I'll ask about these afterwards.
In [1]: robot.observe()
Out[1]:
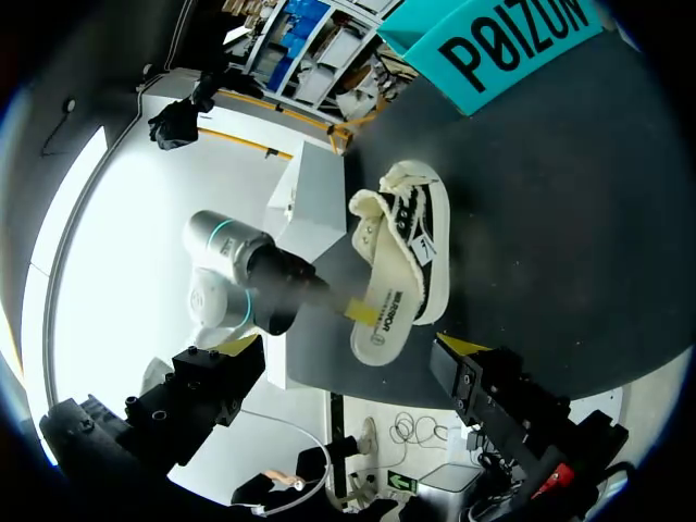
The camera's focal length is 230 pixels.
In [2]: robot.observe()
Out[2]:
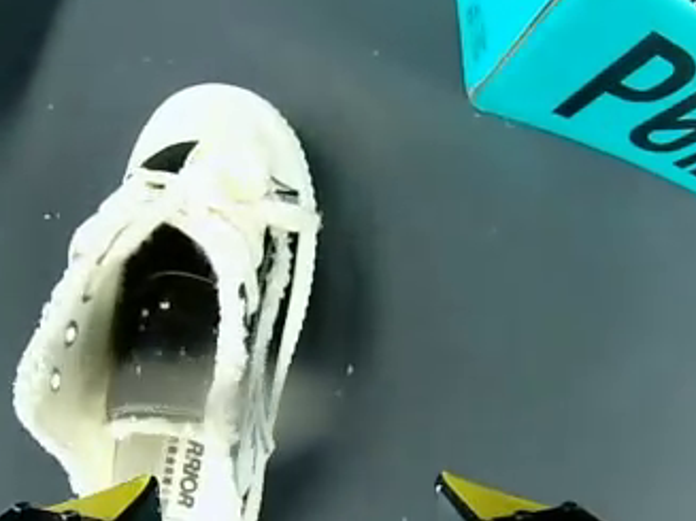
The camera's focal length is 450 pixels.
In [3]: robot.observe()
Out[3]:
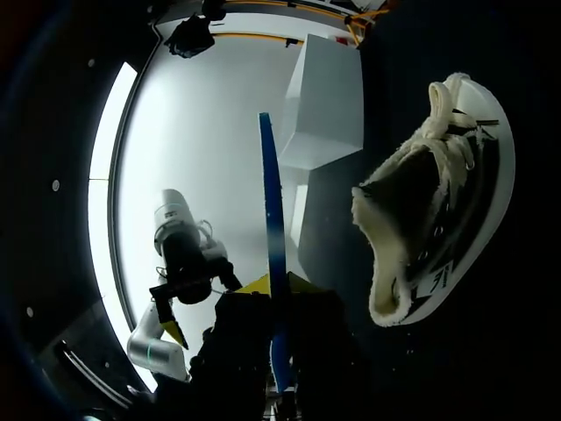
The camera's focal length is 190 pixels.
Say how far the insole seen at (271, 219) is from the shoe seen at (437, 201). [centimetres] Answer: 9.7
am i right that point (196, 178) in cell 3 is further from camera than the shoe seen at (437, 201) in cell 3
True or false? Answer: true
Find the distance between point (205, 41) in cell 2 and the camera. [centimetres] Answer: 25.7
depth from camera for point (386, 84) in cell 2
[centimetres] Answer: 26.9
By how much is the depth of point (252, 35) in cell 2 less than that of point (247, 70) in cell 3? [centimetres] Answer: 114.8
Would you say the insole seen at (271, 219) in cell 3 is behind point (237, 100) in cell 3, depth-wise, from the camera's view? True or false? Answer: false
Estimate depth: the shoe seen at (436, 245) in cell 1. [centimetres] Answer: 27.9
